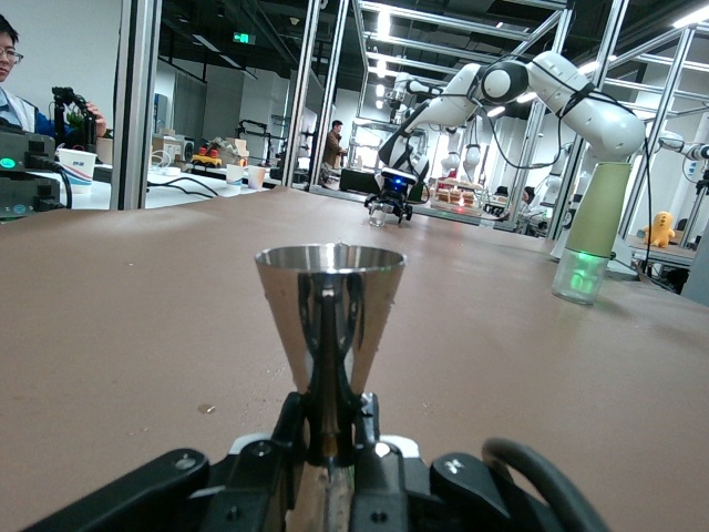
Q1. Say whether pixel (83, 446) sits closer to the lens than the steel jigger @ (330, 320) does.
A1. nope

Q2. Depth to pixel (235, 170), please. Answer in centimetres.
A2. I'd estimate 156.5 centimetres.

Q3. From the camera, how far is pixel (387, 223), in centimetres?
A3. About 131.6 centimetres.

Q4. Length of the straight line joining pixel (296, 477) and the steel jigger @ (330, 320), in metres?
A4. It comes to 0.056 metres.

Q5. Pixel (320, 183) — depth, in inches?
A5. It's roughly 98.3 inches from the lens.

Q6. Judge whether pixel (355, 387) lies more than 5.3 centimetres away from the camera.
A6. yep

